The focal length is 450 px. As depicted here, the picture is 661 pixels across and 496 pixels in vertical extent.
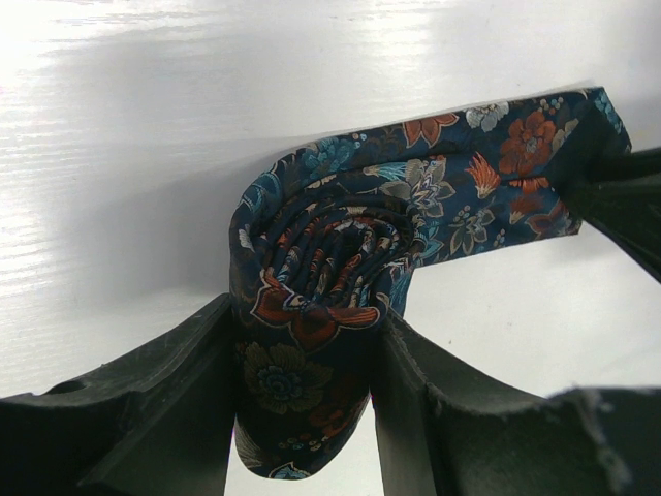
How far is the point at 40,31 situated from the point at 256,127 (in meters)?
0.07

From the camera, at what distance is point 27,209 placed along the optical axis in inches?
5.82

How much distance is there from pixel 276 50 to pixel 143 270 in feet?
0.32

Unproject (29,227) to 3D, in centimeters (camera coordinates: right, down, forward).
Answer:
(-10.3, -0.7, 15.0)

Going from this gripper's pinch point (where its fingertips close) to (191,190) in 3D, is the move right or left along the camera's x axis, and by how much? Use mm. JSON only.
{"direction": "left", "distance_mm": 44}

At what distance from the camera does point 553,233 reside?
0.25 metres

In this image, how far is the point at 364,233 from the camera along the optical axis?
0.16 m

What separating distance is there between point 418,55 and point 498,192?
7.7 cm

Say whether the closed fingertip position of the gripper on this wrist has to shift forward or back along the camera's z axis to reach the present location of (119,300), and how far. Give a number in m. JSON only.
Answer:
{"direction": "forward", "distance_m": 0.023}

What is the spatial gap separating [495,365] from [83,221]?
245 mm

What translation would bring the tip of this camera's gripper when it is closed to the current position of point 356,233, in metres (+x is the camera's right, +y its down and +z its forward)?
(0.018, -0.024, 0.010)

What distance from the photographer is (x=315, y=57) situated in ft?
0.56

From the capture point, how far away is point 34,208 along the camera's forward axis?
0.487ft

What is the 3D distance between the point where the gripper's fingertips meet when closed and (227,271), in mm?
51

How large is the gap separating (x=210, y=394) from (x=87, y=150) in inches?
3.90

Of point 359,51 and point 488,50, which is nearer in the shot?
point 359,51

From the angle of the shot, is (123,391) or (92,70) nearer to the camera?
(123,391)

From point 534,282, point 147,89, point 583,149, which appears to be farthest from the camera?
point 534,282

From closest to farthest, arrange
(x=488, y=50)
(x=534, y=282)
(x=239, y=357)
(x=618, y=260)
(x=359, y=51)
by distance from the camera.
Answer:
(x=239, y=357), (x=359, y=51), (x=488, y=50), (x=534, y=282), (x=618, y=260)

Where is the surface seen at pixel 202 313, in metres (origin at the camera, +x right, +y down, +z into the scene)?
(-0.035, 0.018, 0.122)

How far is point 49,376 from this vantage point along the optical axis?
17.1cm

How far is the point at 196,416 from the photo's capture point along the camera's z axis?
0.09 m

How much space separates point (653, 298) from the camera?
0.33m

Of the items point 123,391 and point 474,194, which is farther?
point 474,194

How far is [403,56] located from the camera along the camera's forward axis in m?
0.18

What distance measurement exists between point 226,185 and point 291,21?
0.06 m

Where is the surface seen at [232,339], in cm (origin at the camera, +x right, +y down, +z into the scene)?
(-2.7, 2.5, 12.3)
